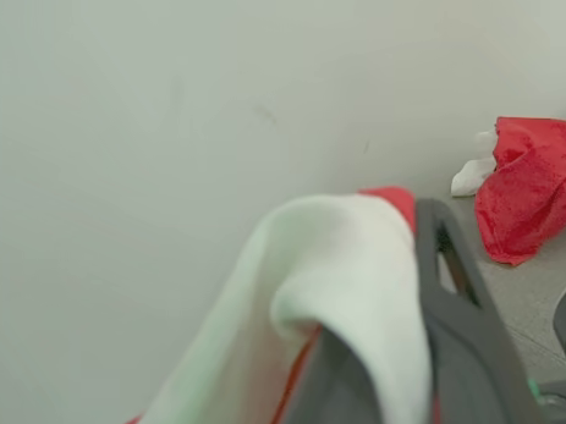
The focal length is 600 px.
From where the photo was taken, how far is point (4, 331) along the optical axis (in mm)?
624

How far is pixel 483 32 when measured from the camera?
0.897 m

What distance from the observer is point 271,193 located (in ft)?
2.498

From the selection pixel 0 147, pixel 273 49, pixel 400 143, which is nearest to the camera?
pixel 0 147

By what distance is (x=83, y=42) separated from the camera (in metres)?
0.560

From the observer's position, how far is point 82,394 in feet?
2.321

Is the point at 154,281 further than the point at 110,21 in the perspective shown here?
Yes

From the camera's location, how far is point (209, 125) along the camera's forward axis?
672mm

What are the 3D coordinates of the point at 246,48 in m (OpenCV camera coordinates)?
(-0.039, -0.179, 0.659)

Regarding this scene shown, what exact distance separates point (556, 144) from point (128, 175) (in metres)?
0.455

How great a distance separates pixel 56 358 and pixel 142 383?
4.65 inches

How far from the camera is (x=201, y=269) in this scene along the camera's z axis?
73.9 centimetres

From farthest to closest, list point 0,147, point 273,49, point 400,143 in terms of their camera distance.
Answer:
1. point 400,143
2. point 273,49
3. point 0,147

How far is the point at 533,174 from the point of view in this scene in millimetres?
554

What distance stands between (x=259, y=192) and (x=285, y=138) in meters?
0.073

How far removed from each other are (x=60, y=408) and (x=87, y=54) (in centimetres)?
38.0

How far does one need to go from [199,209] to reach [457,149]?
0.474 metres

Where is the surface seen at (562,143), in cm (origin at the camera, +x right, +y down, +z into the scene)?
(31.2, -7.6, 62.4)

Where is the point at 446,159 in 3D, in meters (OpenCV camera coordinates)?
(0.271, -0.087, 0.960)

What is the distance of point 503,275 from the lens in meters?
0.564

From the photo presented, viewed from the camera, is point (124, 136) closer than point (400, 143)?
Yes

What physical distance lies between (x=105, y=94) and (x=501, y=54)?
2.158 feet

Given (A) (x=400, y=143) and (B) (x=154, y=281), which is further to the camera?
(A) (x=400, y=143)
